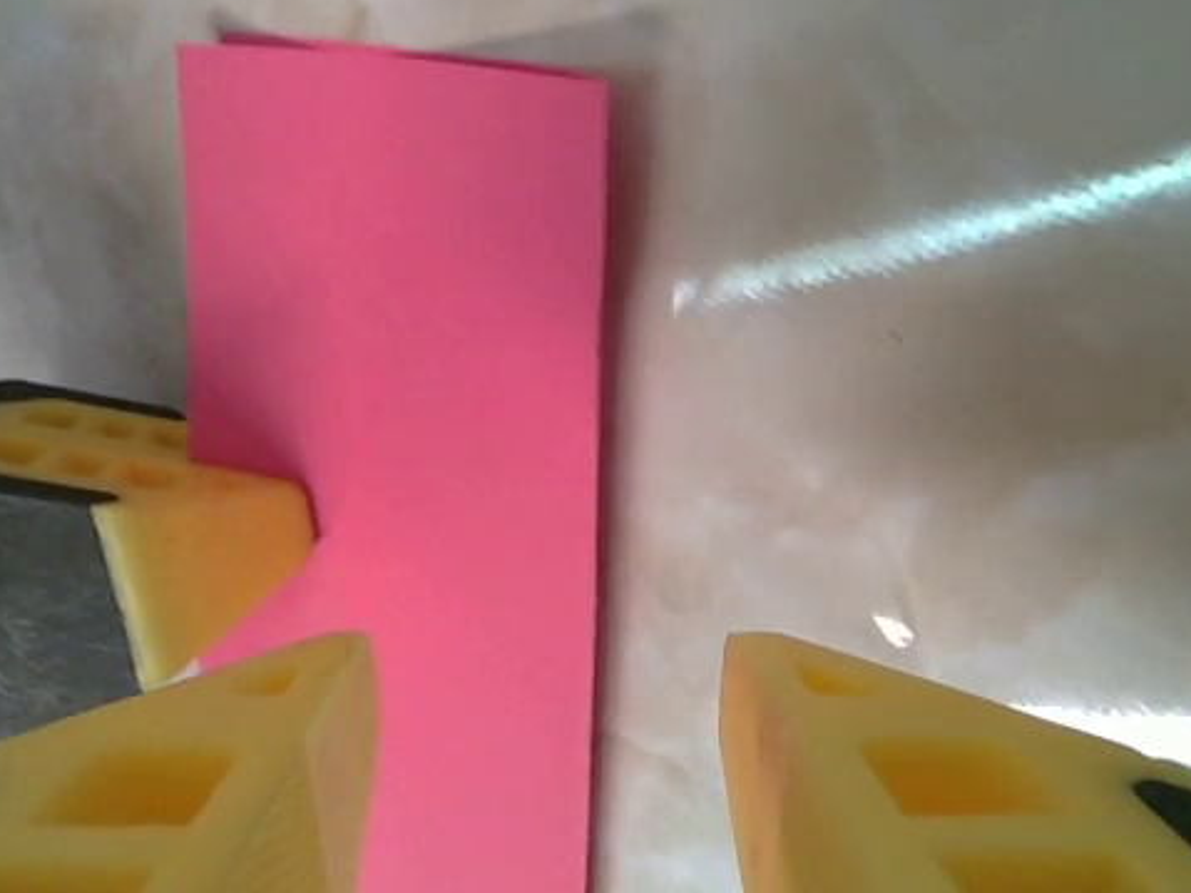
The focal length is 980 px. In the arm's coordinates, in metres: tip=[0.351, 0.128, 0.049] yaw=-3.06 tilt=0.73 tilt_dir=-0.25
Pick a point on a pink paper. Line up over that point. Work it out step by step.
Pink paper: at (399, 210)
Spot straight below the gripper: (750, 537)
Error right in the image ≈ -0.058 m
Error up in the image ≈ 0.037 m
Image right, in the arm's axes = (cos(yaw), sin(yaw)) = (cos(-3.06), sin(-3.06)) = (-0.997, -0.082)
Image up, in the arm's axes = (-sin(yaw), cos(yaw)) = (0.082, -0.997)
Move = error right × image right + error up × image up = -0.058 × (-0.997, -0.082) + 0.037 × (0.082, -0.997) = (0.061, -0.032) m
Goal = tip + move = (0.351, 0.128) + (0.061, -0.032) = (0.412, 0.096) m
Length of the move = √(0.061² + (-0.032)²) = 0.069 m
Lined up before moving (within 0.02 m)? 0.069 ≥ 0.02, so no
